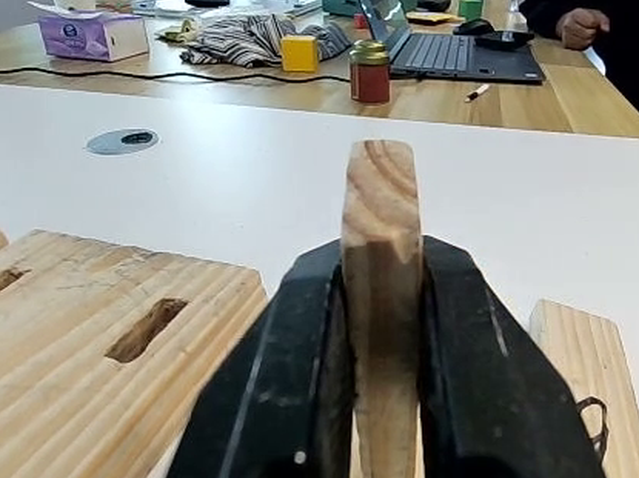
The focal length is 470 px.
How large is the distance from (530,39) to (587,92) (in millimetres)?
346

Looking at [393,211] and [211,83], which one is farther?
[211,83]

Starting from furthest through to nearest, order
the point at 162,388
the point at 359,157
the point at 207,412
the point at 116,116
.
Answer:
the point at 116,116 → the point at 162,388 → the point at 359,157 → the point at 207,412

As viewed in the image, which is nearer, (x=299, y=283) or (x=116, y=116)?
(x=299, y=283)

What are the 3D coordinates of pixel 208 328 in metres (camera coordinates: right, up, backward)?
(-0.044, -0.036, -0.193)

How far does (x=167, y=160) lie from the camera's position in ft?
1.296

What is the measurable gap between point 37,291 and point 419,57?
0.662 metres

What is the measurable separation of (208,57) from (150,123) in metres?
0.354

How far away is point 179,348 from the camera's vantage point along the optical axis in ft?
0.602

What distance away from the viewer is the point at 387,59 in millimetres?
557

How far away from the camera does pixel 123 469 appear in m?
0.151

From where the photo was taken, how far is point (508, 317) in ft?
0.212

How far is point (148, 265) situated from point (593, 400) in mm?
193

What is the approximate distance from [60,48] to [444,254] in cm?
88.9

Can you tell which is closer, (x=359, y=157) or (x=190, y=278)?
(x=359, y=157)

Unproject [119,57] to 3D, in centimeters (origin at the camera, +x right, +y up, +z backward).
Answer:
(-30.9, 28.4, -77.5)

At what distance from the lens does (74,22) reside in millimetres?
761

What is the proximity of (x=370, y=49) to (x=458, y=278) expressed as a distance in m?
0.535

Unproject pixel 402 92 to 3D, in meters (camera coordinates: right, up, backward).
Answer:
(0.110, 0.192, -0.604)

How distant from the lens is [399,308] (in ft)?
0.248

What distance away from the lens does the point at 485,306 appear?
0.067m

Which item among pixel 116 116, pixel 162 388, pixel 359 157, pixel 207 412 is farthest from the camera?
pixel 116 116

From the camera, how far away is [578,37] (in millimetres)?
838
